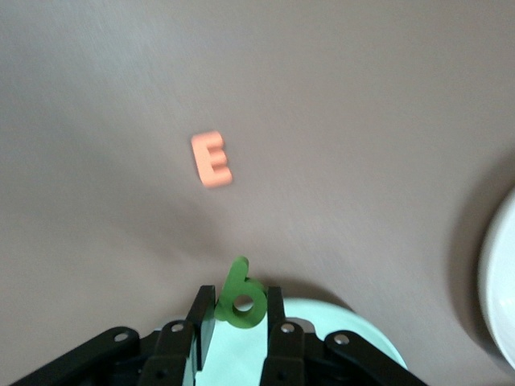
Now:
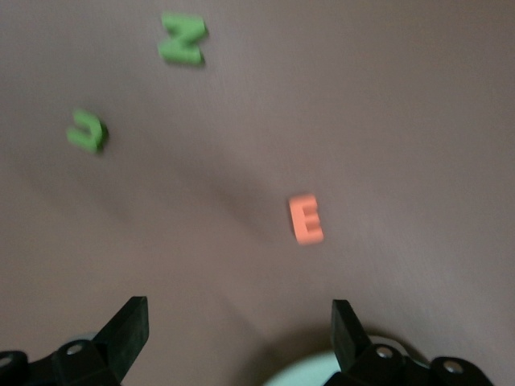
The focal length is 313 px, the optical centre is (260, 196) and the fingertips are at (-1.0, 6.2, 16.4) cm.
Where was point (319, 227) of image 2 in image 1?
[227, 167]
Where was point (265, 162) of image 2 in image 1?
[163, 100]
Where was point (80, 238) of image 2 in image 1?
out of view
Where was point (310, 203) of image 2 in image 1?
[215, 140]
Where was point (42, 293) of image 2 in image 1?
out of view
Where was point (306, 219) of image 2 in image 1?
[212, 159]
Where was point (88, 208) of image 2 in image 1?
out of view
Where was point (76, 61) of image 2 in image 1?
out of view
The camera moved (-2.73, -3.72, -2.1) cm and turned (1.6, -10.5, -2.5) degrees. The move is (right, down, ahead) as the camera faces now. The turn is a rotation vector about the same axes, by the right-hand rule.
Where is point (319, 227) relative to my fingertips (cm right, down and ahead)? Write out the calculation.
In image 1: (227, 167)
Lens distortion: small
Corrected for the turn = (227, 167) rotated by (-1.6, 10.5, 2.5) degrees = (286, 176)
Shift in y = 176 - 227 = -51 px
Pixels from centre = 176 - 196 = -20 px
Depth = (focal length * move down - pixels from centre * move ahead) / shift = (313 * (-3.72) - (-20) * (-2.1)) / (-51) = (-1164.36 - 42) / (-51) = -1206.36 / (-51) = 23.7 cm
Right of the camera = (x - centre x) * depth / focal length = (319 - 260) * 23.7 / 313 = 4.5 cm
Down from the camera = (y - centre y) * depth / focal length = (227 - 196) * 23.7 / 313 = 2.3 cm
From the fingertips = (right, down, depth) - fingertips = (4.5, 2.3, 23.7) - (-1.0, 6.2, 16.4) = (5.5, -3.9, 7.3) cm
If I closed now, would that point be between the fingertips? no
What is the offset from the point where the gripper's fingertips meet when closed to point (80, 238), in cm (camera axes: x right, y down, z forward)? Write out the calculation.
In image 1: out of view, so can't triangulate
Depth ≈ 24.5 cm
Right of the camera = (x - centre x) * depth / focal length = (80 - 260) * 24.5 / 313 = -14.1 cm
Down from the camera = (y - centre y) * depth / focal length = (238 - 196) * 24.5 / 313 = 3.3 cm
From the fingertips = (right, down, depth) - fingertips = (-14.1, 3.3, 24.5) - (-1.0, 6.2, 16.4) = (-13.1, -2.9, 8.1) cm
If I closed now, would that point be between the fingertips? no
